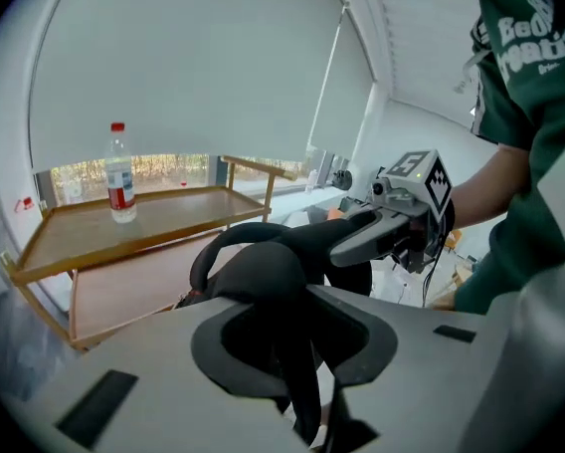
Input: how far between the two-tier wooden rack near [171, 214] and the spot at pixel [344, 196]
I need it in centimetres.
Output: 298.3 cm.
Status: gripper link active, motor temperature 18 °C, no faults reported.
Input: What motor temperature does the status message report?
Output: 18 °C
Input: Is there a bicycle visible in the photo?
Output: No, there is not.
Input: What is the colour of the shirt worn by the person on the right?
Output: The shirt is green.
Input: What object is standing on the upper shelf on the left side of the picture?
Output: It is a clear plastic bottle with a red cap.
